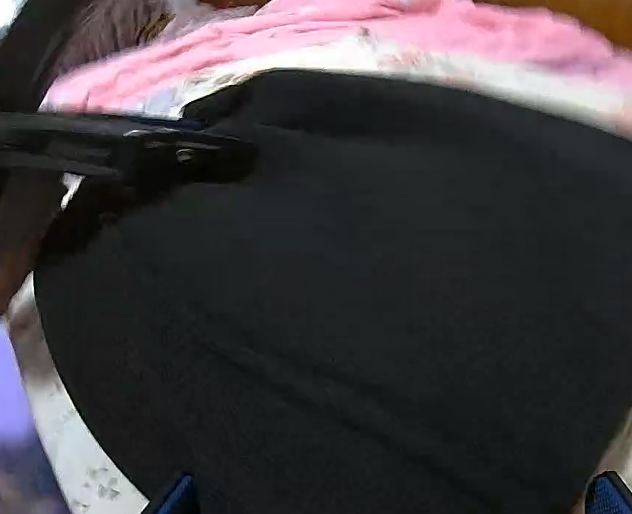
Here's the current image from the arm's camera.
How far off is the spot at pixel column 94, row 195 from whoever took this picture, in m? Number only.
0.208
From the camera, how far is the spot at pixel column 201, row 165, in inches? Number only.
7.7
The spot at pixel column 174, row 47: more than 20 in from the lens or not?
yes
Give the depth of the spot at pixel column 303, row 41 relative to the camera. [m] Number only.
1.003
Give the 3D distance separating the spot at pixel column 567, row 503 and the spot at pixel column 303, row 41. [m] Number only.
1.085
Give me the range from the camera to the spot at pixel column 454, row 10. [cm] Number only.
133.2
